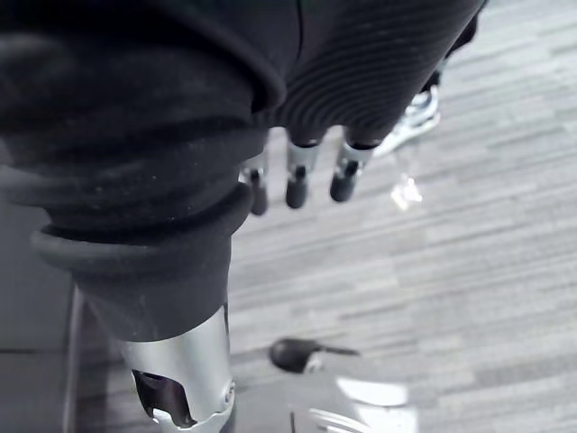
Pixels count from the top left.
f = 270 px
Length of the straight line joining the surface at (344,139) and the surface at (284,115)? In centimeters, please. around 3.8 cm
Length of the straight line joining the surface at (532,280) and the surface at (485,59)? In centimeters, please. around 55.3 cm
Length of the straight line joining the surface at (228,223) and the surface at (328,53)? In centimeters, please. around 4.8 cm
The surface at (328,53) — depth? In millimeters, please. around 66 mm
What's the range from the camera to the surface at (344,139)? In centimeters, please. around 11.8 cm
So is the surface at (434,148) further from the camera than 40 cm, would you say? yes
